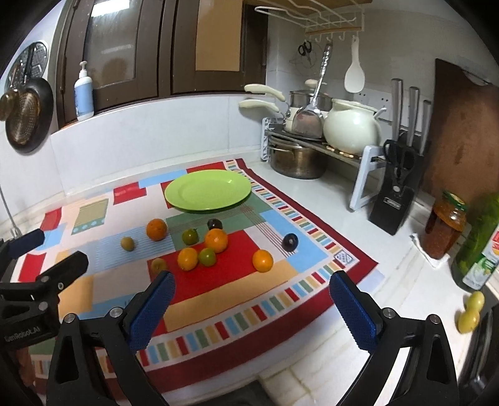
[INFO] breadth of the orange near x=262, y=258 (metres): 0.030
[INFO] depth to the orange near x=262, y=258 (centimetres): 27.1
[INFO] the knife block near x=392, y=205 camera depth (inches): 13.4
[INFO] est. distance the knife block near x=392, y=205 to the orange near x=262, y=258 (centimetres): 31.3
